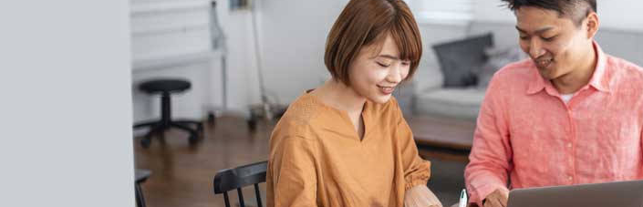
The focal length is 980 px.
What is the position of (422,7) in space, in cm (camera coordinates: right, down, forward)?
(72, -68, 697)

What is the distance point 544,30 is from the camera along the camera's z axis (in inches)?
77.4

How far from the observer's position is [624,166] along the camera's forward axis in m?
2.11

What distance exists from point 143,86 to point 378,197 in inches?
174

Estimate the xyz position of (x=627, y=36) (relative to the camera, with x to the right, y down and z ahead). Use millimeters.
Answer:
(1775, -387, 5688)

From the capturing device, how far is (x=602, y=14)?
6039mm

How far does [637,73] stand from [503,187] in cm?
38

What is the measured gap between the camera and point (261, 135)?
653cm

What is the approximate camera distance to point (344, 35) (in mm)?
1833

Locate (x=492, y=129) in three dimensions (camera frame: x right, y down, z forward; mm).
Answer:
(390, 60, 2238)

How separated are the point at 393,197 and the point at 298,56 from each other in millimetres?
5490

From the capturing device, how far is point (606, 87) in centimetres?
210

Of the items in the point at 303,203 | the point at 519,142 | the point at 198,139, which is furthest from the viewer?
the point at 198,139

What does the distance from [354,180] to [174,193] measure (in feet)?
10.1

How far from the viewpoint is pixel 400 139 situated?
2.09 metres

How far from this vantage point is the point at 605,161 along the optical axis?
2.11 meters

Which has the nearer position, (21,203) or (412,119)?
(21,203)

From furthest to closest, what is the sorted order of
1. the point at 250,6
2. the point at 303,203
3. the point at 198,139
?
the point at 250,6 → the point at 198,139 → the point at 303,203

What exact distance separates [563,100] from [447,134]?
267 cm

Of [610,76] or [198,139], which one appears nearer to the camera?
[610,76]

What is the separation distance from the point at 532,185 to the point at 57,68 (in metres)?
1.80

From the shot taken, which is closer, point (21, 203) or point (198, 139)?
point (21, 203)

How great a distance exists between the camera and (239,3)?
750 cm
